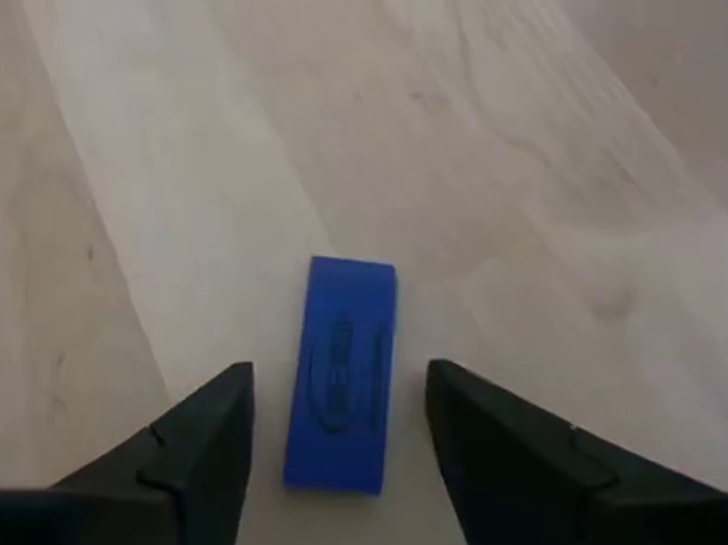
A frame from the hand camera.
What's the fingertip-to-target distance if the target is the blue eraser located at (344, 371)?
0.2 in
